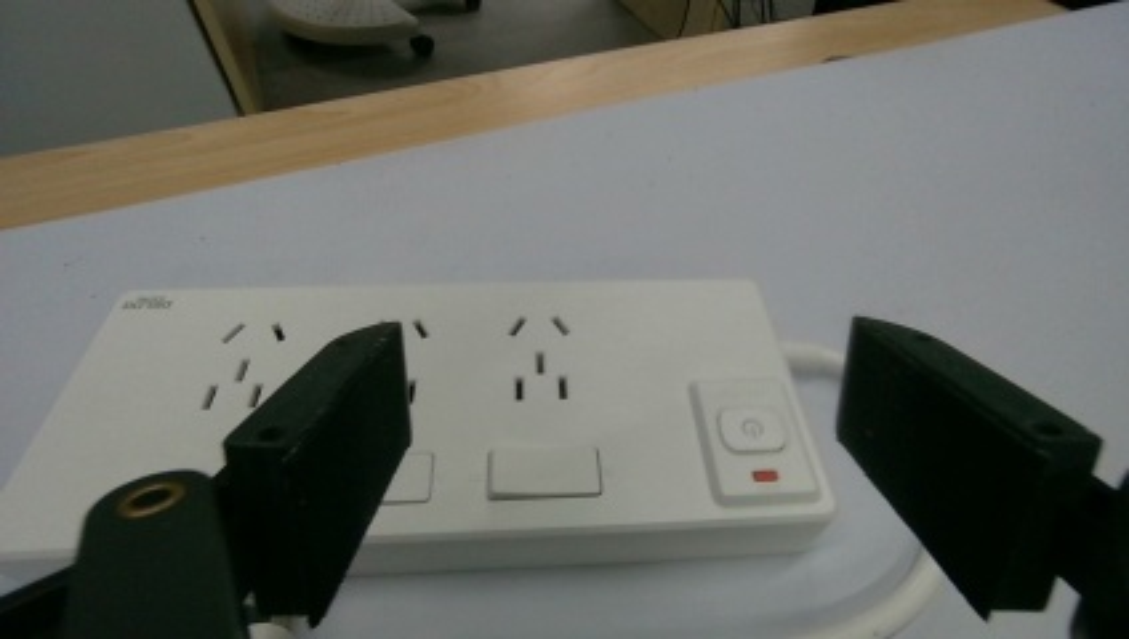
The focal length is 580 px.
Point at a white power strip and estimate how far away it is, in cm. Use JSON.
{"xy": [613, 445], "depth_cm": 15.8}
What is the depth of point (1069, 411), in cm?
20.0
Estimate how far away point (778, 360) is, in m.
0.179
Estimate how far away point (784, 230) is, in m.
0.256
